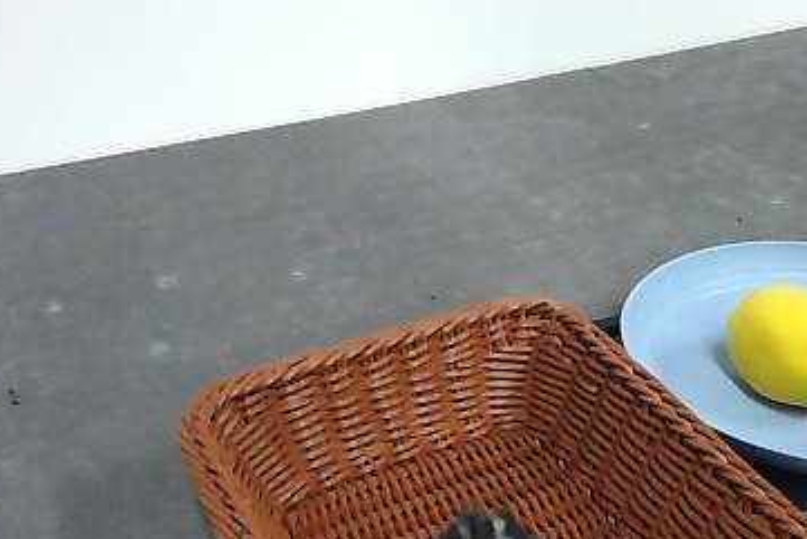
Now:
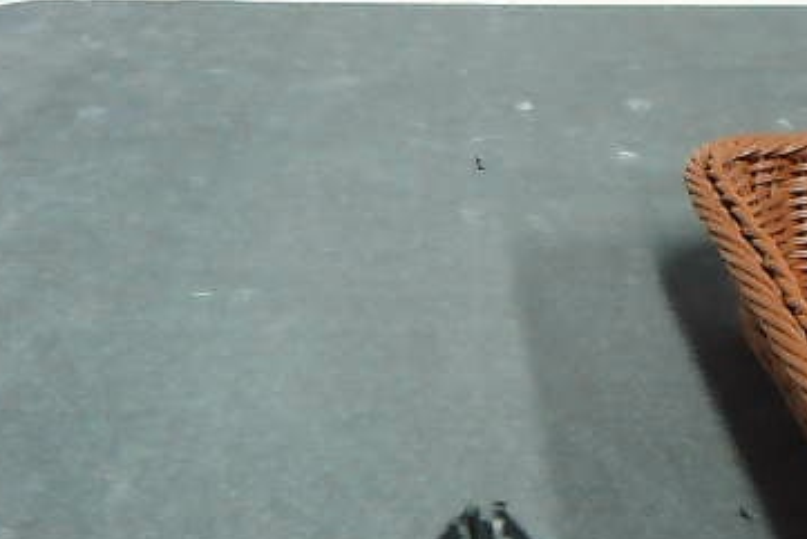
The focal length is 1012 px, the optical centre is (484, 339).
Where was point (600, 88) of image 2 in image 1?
[127, 268]
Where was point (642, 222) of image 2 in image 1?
[177, 431]
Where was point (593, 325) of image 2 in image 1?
out of view
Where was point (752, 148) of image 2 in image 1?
[238, 388]
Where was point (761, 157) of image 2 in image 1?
[247, 394]
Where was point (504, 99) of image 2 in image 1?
[31, 304]
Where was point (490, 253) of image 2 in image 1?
[34, 511]
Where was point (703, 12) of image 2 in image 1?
[220, 145]
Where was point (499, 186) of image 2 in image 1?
[36, 423]
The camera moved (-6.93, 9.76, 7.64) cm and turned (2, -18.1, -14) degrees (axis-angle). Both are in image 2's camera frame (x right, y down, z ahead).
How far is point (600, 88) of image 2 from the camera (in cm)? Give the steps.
Same point in image 1: (127, 268)
Lens distortion: small
With the camera's turn undone = (127, 268) rotated by (-2, 18.1, 14) degrees = (480, 265)
Shift in y = 265 - 88 = 177 px
Pixels from centre = 265 - 339 = -74 px
Depth = (focal length · move down - pixels from centre · move ahead) / shift = (1012 · 9.76 - (-74) · 7.64) / 177 = (9877.12 - (-565.36)) / 177 = 10442.48 / 177 = 59.0 cm
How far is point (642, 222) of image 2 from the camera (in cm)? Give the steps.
Same point in image 1: (177, 431)
Lens distortion: small
With the camera's turn undone = (177, 431) rotated by (-2, 18.1, 14) degrees = (486, 426)
Shift in y = 426 - 222 = 204 px
Pixels from centre = 426 - 339 = 87 px
Depth = (focal length · move down - pixels from centre · move ahead) / shift = (1012 · 9.76 - 87 · 7.64) / 204 = (9877.12 - 664.68) / 204 = 9212.44 / 204 = 45.2 cm
